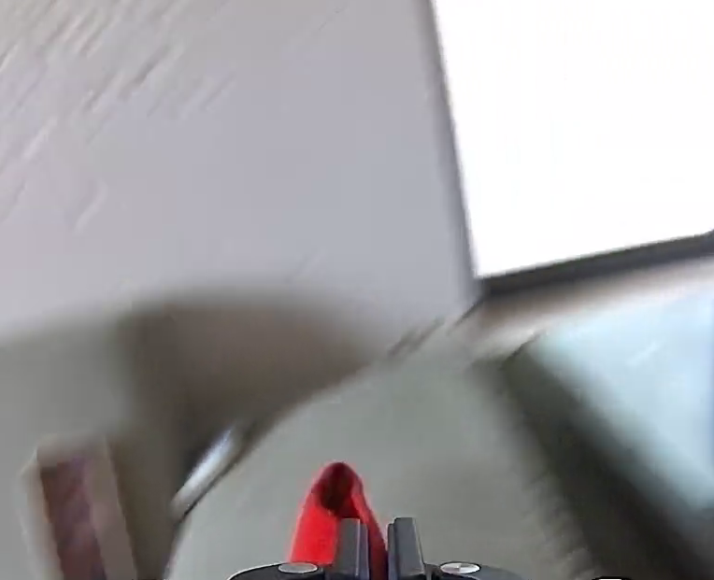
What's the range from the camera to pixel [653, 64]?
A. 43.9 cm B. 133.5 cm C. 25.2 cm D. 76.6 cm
D
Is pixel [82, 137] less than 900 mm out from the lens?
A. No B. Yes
B
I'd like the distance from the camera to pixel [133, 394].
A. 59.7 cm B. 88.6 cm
A
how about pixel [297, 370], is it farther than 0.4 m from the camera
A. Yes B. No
A
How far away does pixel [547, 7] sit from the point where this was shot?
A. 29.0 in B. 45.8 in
A
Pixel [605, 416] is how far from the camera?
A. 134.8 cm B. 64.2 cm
B
